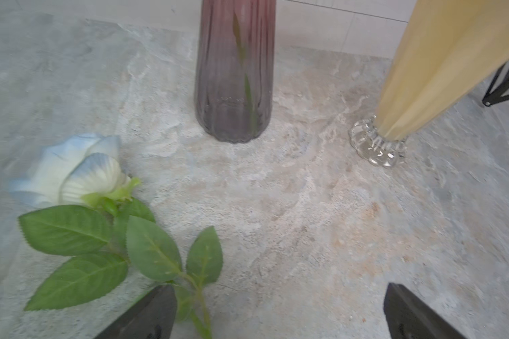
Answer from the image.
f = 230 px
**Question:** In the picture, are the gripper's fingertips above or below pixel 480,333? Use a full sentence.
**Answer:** In the picture, the gripper's fingertips are above pixel 480,333.

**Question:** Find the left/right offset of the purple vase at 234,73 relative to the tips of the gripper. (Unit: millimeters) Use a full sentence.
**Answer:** With respect to the gripper tips, the lateral displacement of the purple vase at 234,73 is 50 mm to the left.

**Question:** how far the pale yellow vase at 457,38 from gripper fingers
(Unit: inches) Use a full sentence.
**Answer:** Measured from the fingertips, the pale yellow vase at 457,38 is 9.3 in away.

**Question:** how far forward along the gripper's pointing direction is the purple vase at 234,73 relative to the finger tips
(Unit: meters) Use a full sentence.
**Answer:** Along where the gripper points, the separation between its tips and the purple vase at 234,73 is 0.192 m.

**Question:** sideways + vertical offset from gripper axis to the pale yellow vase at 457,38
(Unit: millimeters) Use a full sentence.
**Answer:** The in-plane displacement from the gripper axis to the pale yellow vase at 457,38 amounts to 152 mm to the right and 88 mm up.

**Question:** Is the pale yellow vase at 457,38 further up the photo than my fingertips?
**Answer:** Yes.

